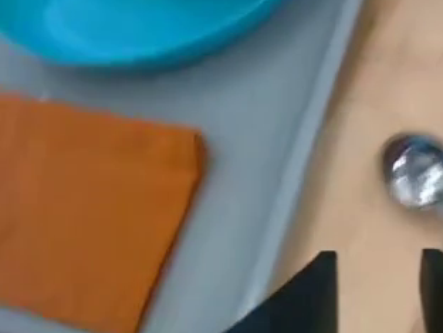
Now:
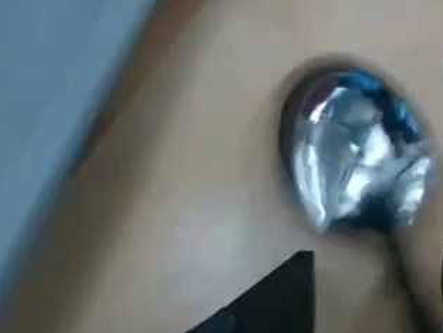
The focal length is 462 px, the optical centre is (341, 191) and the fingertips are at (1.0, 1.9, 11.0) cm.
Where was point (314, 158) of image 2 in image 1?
[403, 181]
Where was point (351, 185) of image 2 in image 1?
[424, 192]
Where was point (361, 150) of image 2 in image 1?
[427, 176]
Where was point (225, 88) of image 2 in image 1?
[356, 150]
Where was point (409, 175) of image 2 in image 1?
out of view
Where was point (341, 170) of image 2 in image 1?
[418, 186]
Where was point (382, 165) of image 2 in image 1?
[440, 181]
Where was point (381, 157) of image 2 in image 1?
[438, 177]
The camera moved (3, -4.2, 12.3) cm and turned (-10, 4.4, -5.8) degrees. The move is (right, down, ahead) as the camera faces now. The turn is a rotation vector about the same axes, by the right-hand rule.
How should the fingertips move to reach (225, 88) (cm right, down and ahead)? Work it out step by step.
Same point in image 1: (356, 150)
Lens distortion: small
With the camera's turn undone = (356, 150) rotated by (10, -4.4, 5.8) degrees = (329, 67)
Parallax in x = 329 - 225 = 104 px
Pixels from centre = 329 - 341 = -12 px
Depth = (focal length × move right - pixels from centre × move ahead) / parallax = (462 × 3 - (-12) × 12.3) / 104 = (1386 - (-147.6)) / 104 = 1533.6 / 104 = 14.7 cm
Right of the camera = (x - centre x) × depth / focal length = (225 - 341) × 14.7 / 462 = -3.7 cm
Down from the camera = (y - centre y) × depth / focal length = (88 - 191) × 14.7 / 462 = -3.3 cm
Offset = (right, down, depth) - fingertips = (-3.7, -3.3, 14.7) - (1.0, 1.9, 11.0) = (-4.7, -5.2, 3.7) cm
Between the fingers? no
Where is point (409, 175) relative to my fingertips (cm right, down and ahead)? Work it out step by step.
Same point in image 1: out of view, so can't triangulate
Depth by eye ≈ 12.1 cm
Right of the camera = (x - centre x) × depth / focal length = (409 - 341) × 12.1 / 462 = 1.8 cm
Down from the camera = (y - centre y) × depth / focal length = (175 - 191) × 12.1 / 462 = -0.4 cm
Offset = (right, down, depth) - fingertips = (1.8, -0.4, 12.1) - (1.0, 1.9, 11.0) = (0.8, -2.3, 1.1) cm
Between the fingers? no
